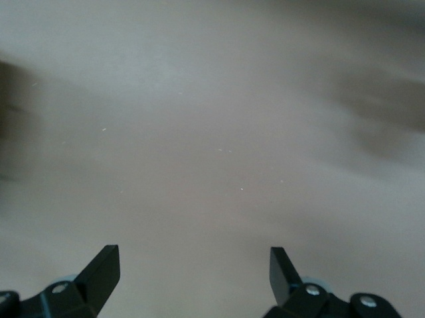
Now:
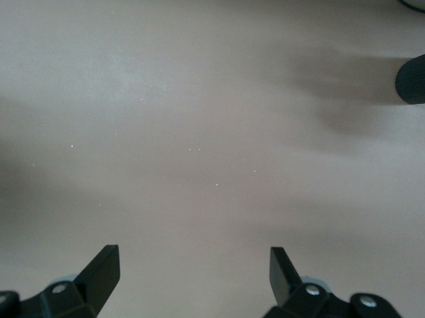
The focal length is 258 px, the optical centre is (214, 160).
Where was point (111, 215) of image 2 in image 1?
[132, 203]
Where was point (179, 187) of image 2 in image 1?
[204, 185]
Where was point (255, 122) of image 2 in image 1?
[289, 132]
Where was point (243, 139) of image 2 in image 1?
[275, 147]
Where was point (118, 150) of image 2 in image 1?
[149, 139]
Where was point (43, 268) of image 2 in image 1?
[58, 244]
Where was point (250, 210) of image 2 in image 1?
[270, 218]
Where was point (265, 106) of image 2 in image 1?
[302, 117]
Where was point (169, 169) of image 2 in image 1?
[197, 166]
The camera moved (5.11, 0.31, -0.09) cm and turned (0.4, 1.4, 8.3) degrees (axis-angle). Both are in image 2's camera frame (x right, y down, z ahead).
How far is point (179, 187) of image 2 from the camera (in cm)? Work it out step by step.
Same point in image 1: (204, 185)
Lens distortion: small
Corrected for the turn = (204, 185) rotated by (-0.4, -1.4, -8.3) degrees = (202, 188)
Disparity in x = 202 - 179 = 23 px
Pixels from centre = 202 - 214 = -12 px
Depth = (focal length * move right - pixels from centre * move ahead) / disparity = (258 * 5.11 - (-12) * (-0.09)) / 23 = (1318.38 - 1.08) / 23 = 1317.3 / 23 = 57.3 cm
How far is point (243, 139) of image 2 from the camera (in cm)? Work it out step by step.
Same point in image 1: (275, 147)
Lens distortion: small
Corrected for the turn = (275, 147) rotated by (-0.4, -1.4, -8.3) degrees = (266, 141)
Disparity in x = 266 - 243 = 23 px
Pixels from centre = 266 - 214 = 52 px
Depth = (focal length * move right - pixels from centre * move ahead) / disparity = (258 * 5.11 - 52 * (-0.09)) / 23 = (1318.38 - (-4.68)) / 23 = 1323.06 / 23 = 57.5 cm
